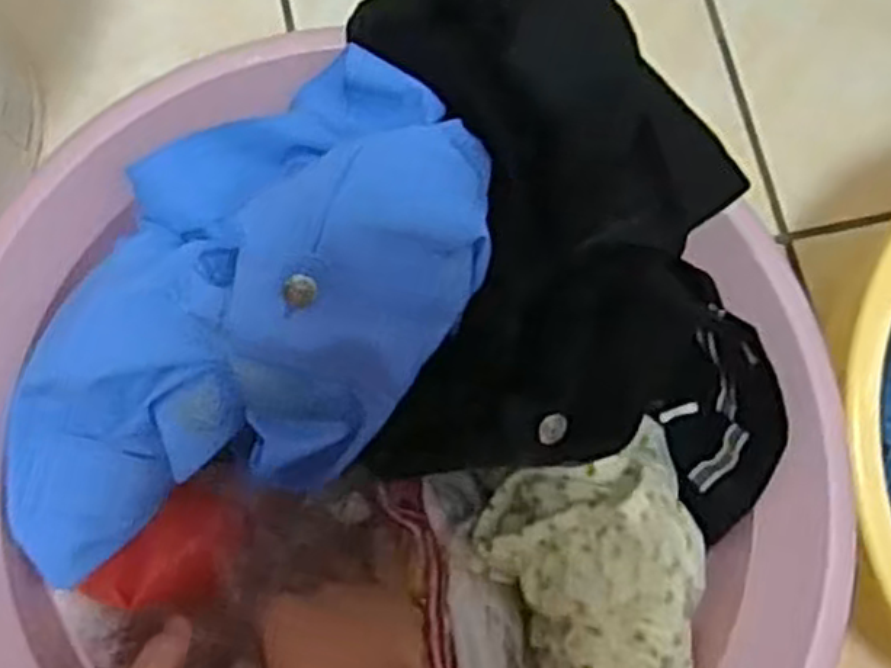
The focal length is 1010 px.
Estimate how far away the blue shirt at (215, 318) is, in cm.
48.6
